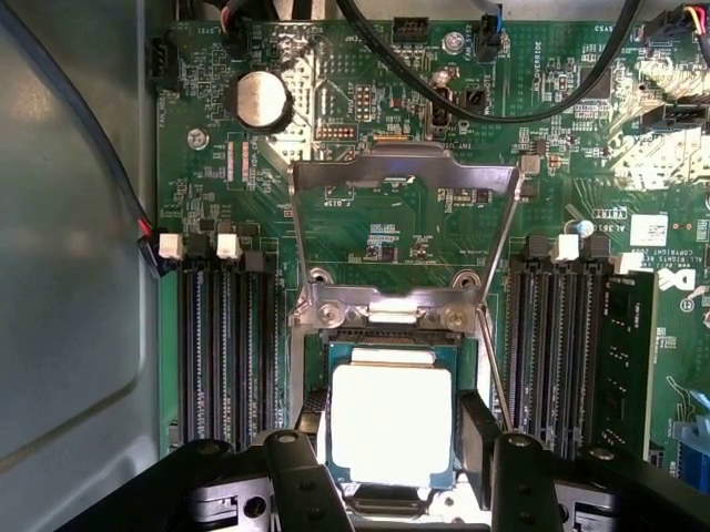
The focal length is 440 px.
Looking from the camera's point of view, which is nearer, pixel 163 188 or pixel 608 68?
pixel 608 68

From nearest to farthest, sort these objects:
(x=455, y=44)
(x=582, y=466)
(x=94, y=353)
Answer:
(x=582, y=466), (x=94, y=353), (x=455, y=44)

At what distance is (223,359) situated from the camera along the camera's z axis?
0.552 feet

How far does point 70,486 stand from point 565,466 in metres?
0.135

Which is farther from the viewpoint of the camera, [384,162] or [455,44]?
[455,44]

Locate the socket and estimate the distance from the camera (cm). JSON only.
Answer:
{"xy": [388, 336], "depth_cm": 16.2}

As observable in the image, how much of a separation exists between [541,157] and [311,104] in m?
0.088

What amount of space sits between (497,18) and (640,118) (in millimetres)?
68

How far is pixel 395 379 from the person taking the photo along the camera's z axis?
0.486 ft

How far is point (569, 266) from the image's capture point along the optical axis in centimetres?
15.2

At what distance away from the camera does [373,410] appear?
0.148m

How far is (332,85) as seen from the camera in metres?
0.163

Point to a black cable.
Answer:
(444, 105)

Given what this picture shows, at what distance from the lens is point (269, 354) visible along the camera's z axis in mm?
168

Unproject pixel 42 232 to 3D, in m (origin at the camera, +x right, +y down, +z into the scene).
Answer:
(-0.082, -0.010, 0.113)

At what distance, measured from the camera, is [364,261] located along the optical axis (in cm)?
16.7

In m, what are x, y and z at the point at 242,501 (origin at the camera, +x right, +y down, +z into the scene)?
(-0.023, 0.047, 0.089)

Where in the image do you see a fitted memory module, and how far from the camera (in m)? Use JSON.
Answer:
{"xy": [627, 355], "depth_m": 0.143}

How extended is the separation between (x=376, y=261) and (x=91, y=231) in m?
0.096

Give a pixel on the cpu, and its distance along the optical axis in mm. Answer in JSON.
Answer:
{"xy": [391, 421], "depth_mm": 148}

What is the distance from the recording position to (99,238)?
5.40 inches

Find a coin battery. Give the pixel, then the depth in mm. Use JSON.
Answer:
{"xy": [261, 100], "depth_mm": 159}
